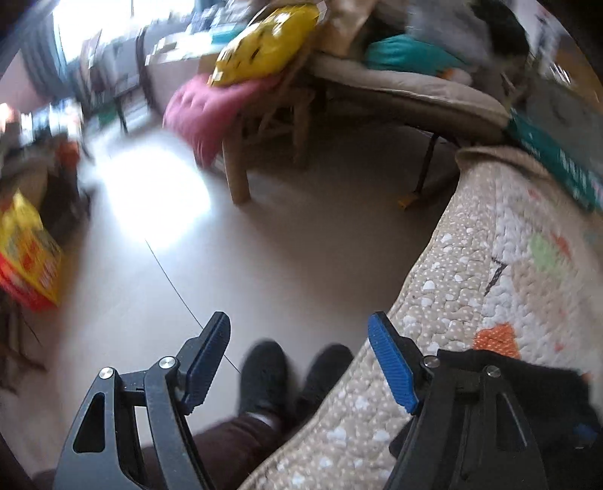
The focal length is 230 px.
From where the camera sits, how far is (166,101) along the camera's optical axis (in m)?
0.96

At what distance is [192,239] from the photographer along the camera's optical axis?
61.4 cm

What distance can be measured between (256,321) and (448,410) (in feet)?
1.59

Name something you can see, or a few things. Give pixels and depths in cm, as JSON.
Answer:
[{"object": "pale floor", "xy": [302, 245], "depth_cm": 61.1}, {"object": "maroon trouser leg", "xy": [226, 441], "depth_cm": 19.8}]

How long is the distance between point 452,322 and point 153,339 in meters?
0.59

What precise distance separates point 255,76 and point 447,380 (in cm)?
61.9

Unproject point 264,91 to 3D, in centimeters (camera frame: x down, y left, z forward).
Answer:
(-38.9, 8.5, 45.2)

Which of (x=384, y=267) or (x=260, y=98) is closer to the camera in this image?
(x=260, y=98)

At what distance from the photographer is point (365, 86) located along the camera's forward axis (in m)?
0.43

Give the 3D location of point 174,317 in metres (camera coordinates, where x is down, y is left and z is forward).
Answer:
(0.156, 0.303, 0.488)

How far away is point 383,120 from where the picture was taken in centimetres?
110.1

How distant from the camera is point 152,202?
696 millimetres

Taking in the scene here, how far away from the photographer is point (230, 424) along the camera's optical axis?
24.2cm

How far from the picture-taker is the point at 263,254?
594 mm

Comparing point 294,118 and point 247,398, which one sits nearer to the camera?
point 247,398

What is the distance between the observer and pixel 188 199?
702 millimetres

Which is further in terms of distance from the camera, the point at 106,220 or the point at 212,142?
the point at 106,220

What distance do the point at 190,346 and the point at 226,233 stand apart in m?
0.58
